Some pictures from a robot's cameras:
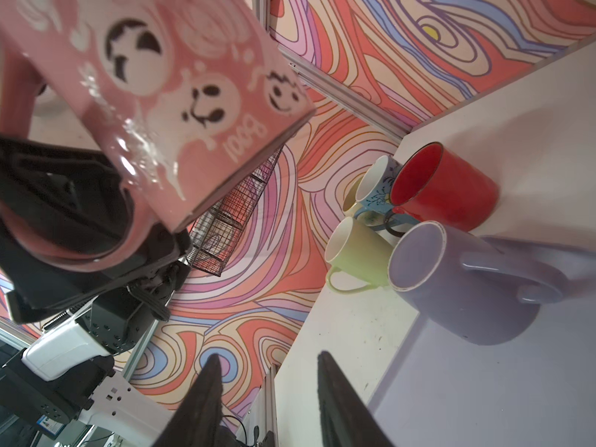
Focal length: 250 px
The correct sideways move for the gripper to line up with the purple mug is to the right.
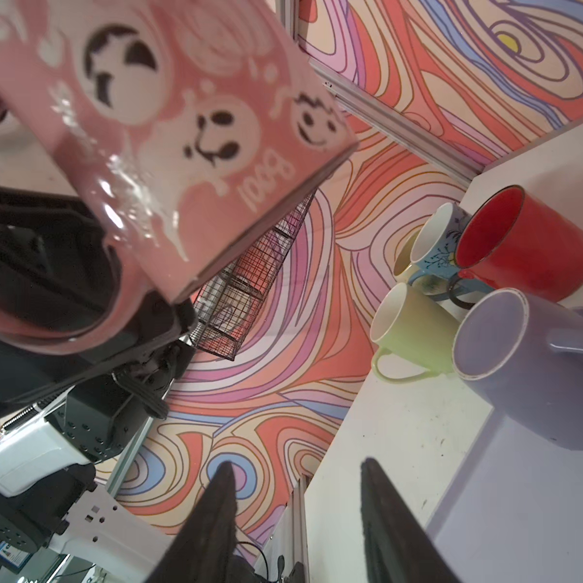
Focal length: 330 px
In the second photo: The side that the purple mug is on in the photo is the right.
